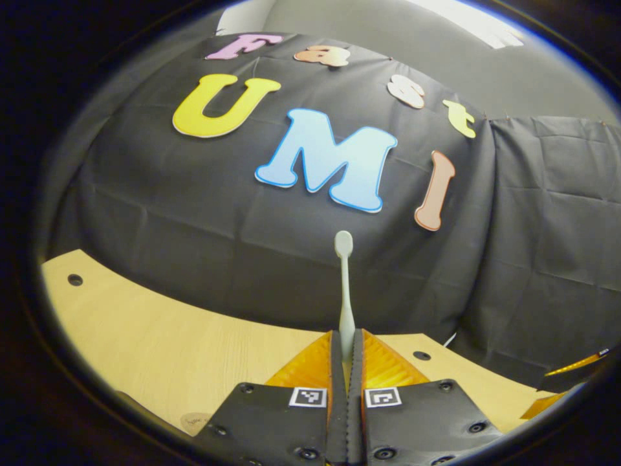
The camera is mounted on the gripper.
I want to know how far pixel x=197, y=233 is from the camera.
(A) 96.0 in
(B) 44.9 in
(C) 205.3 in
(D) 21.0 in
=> (D)
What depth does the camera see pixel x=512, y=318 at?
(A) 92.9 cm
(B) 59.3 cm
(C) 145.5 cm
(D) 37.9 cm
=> (B)
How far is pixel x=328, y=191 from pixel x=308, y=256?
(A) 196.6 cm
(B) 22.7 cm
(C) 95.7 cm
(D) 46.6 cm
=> (B)
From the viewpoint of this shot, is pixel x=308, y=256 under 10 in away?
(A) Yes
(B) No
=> (B)
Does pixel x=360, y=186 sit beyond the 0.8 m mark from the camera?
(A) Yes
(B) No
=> (B)
